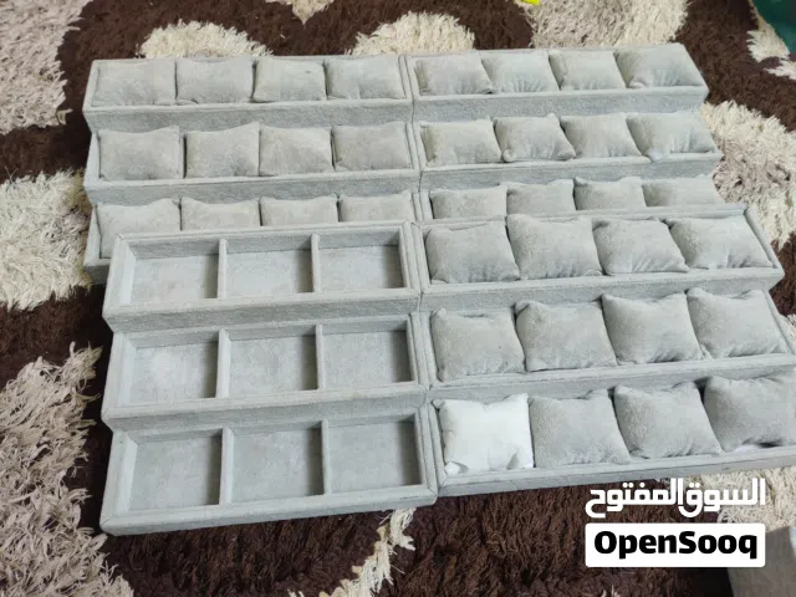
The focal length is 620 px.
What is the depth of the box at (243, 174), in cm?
74.9
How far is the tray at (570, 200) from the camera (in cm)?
77.0
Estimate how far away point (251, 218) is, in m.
0.711
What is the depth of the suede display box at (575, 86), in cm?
80.8
